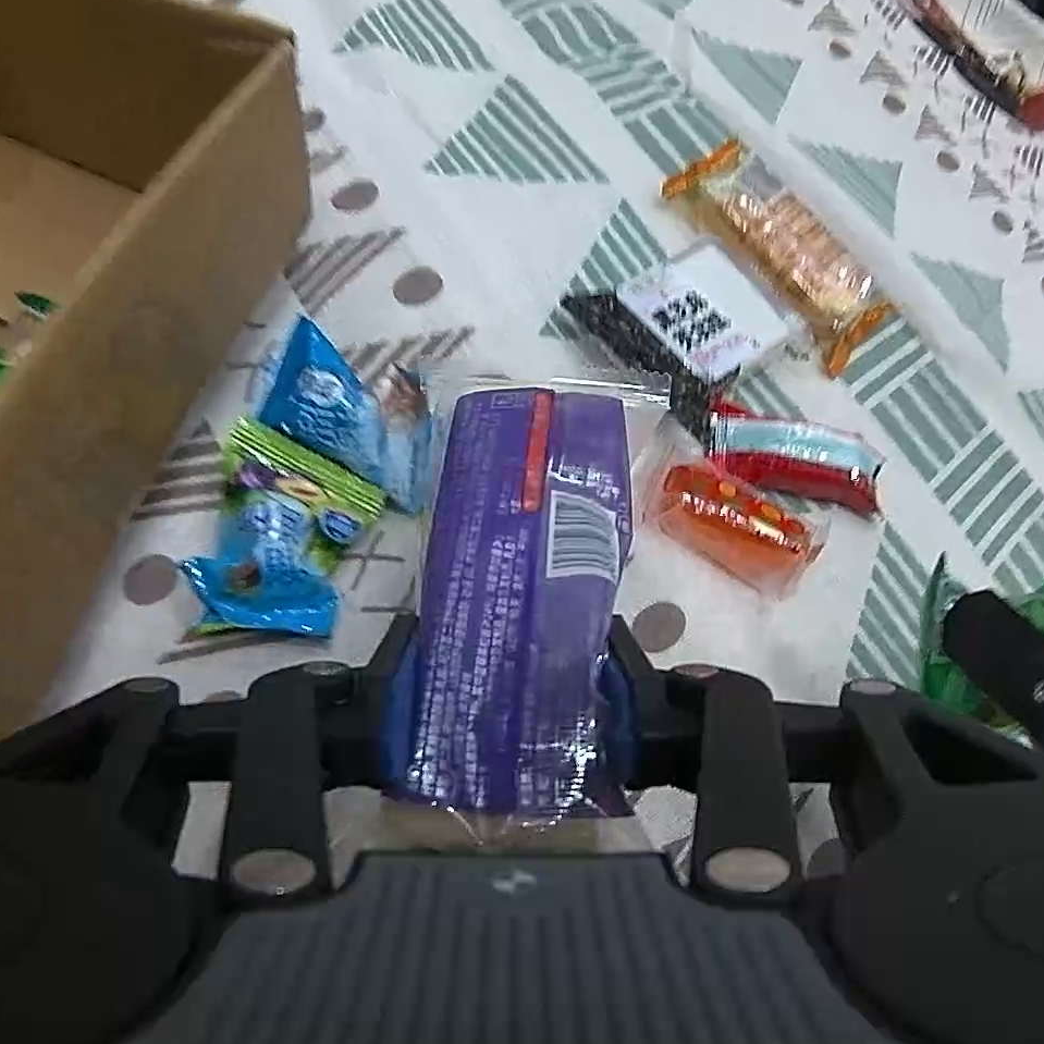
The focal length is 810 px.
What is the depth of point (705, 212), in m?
0.308
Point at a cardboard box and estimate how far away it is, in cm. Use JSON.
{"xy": [74, 134], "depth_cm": 24.3}
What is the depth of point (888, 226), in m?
0.341
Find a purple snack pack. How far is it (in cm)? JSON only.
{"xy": [533, 523], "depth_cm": 14.4}
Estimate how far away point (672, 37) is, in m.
0.371
